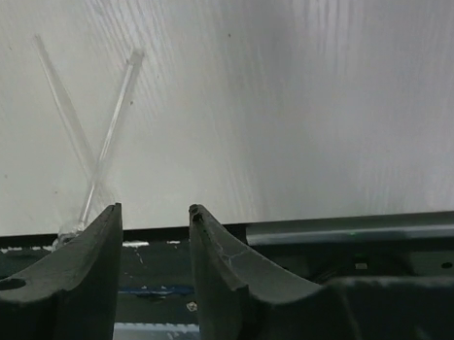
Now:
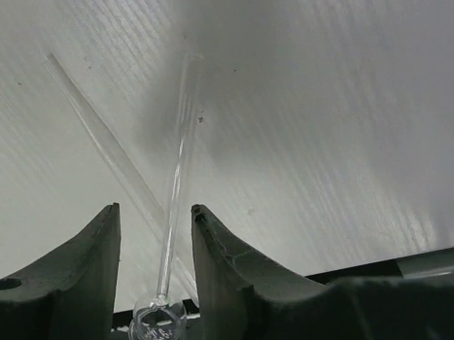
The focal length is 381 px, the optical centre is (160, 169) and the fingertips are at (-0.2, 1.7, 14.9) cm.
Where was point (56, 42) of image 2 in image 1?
[43, 27]
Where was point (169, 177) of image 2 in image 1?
[103, 137]
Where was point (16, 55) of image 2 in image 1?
[12, 28]
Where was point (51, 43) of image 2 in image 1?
[39, 27]
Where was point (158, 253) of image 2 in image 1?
[86, 191]
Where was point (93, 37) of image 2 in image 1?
[70, 32]
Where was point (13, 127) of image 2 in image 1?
out of view
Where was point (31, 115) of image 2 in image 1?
[13, 71]
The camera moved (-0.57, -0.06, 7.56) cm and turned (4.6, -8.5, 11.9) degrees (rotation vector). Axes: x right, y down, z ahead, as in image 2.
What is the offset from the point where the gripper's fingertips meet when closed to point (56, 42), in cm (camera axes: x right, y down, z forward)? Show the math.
Match in image 1: (43, 27)
Lens distortion: small
With the camera's turn undone = (43, 27) rotated by (-4.6, 8.5, -11.9) degrees = (82, 85)
Parallax in y = 85 − 42 = 43 px
Pixels from centre = 85 − 169 = -84 px
Depth = (focal length × move down − pixels from centre × move ahead) / parallax = (381 × (-0.06) − (-84) × 7.56) / 43 = (-22.86 − (-635.04)) / 43 = 612.18 / 43 = 14.2 cm
Right of the camera = (x − centre x) × depth / focal length = (56 − 160) × 14.2 / 381 = -3.9 cm
Down from the camera = (y − centre y) × depth / focal length = (42 − 169) × 14.2 / 381 = -4.7 cm
From the fingertips = (right, down, depth) − fingertips = (-3.9, -4.7, 14.2) − (-0.2, 1.7, 14.9) = (-3.7, -6.4, -0.7) cm
Between the fingers? no
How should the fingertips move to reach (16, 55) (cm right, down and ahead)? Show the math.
Match in image 1: (12, 28)
Lens distortion: small
With the camera's turn undone = (12, 28) rotated by (-4.6, 8.5, -11.9) degrees = (55, 93)
Parallax in x = 55 − 16 = 39 px
Pixels from centre = 55 − 160 = -105 px
Depth = (focal length × move right − pixels from centre × move ahead) / parallax = (381 × (-0.57) − (-105) × 7.56) / 39 = (-217.17 − (-793.8)) / 39 = 576.63 / 39 = 14.8 cm
Right of the camera = (x − centre x) × depth / focal length = (16 − 160) × 14.8 / 381 = -5.6 cm
Down from the camera = (y − centre y) × depth / focal length = (55 − 169) × 14.8 / 381 = -4.4 cm
From the fingertips = (right, down, depth) − fingertips = (-5.6, -4.4, 14.8) − (-0.2, 1.7, 14.9) = (-5.4, -6.1, -0.1) cm
Between the fingers? no
